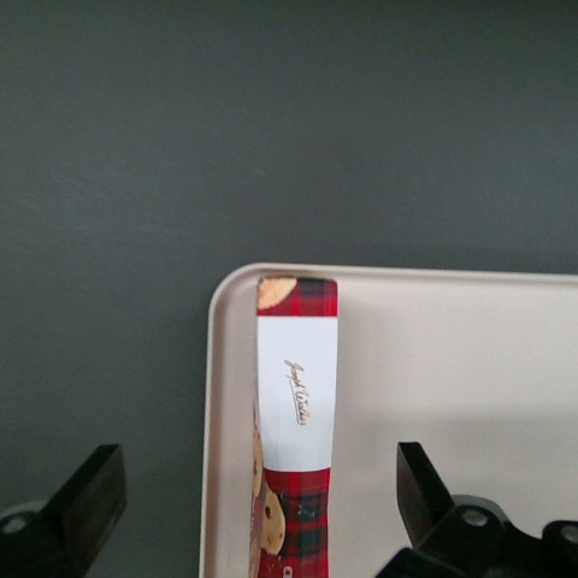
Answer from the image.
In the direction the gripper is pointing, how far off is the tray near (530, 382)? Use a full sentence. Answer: The fingertips would draw even with the tray near (530, 382) after a forward move of 13.3 centimetres.
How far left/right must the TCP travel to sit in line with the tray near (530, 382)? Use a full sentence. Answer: The lateral move that lines the hand up with the tray near (530, 382) is 16.7 centimetres to the right.
